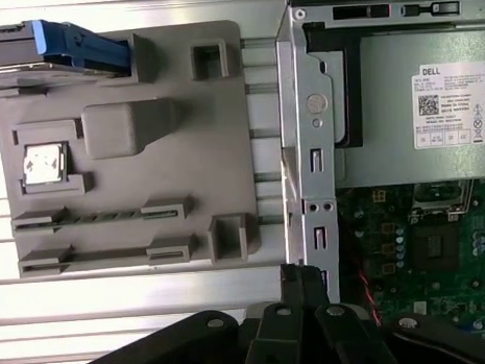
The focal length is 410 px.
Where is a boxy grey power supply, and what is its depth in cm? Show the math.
Position in the image: (460, 106)
Opposite edges: (459, 24), (469, 177)
Apparent span = sqrt((469 - 459)^2 + (177 - 24)^2) = 153 px
True span ≈ 7.8 cm
Distance from the camera = focal length * true span / apparent span = 410 * 7.8 / 153 = 20.9 cm
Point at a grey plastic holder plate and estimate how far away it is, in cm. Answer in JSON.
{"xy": [148, 184], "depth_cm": 36.2}
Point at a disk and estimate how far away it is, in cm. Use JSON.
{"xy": [38, 48], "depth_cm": 19.5}
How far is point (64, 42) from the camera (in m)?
0.207
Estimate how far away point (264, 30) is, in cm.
35.9
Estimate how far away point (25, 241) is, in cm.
36.4
